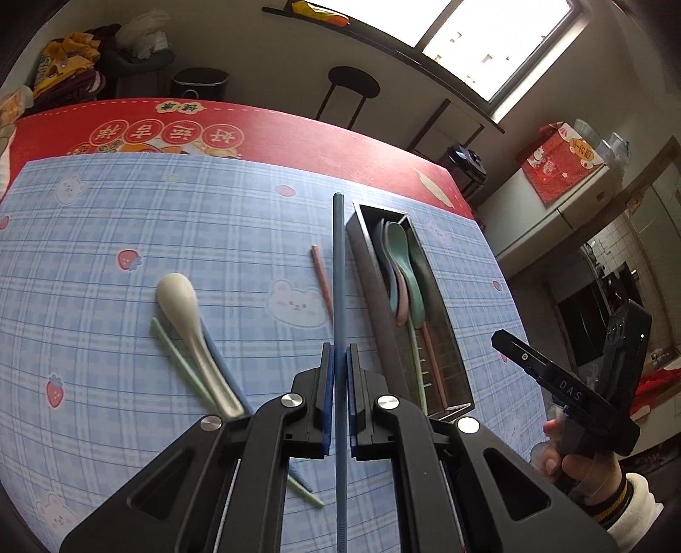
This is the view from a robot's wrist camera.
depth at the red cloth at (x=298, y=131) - 444 millimetres.
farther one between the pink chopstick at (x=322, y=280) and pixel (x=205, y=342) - The pink chopstick at (x=322, y=280).
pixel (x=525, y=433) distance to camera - 322 millimetres.
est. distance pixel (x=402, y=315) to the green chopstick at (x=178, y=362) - 247 millimetres.
